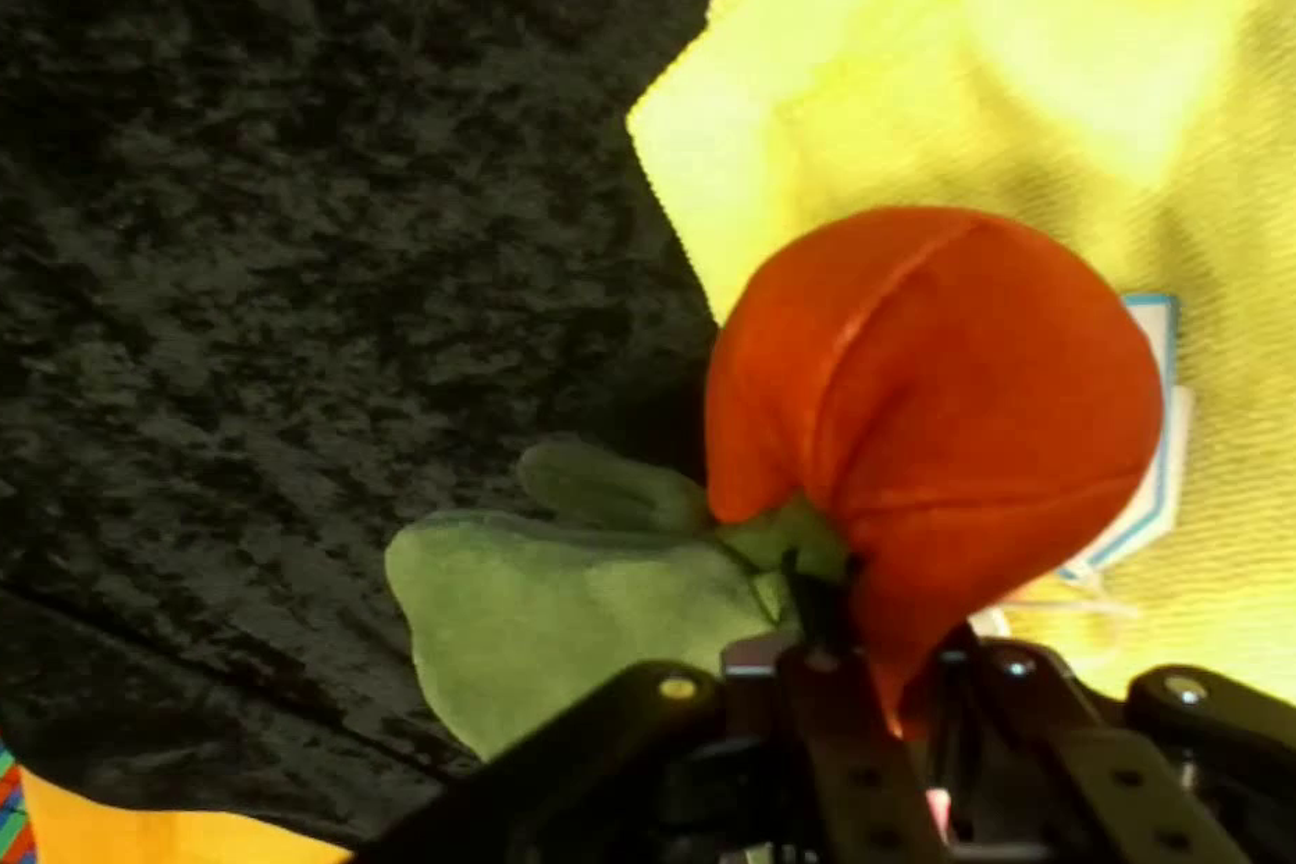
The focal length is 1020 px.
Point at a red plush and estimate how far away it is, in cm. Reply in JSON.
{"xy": [939, 395], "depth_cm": 13.9}
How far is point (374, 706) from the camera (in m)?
0.361
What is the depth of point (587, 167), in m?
0.229
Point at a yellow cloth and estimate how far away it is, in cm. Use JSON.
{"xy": [1273, 135], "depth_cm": 16.1}
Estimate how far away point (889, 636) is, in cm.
14.4
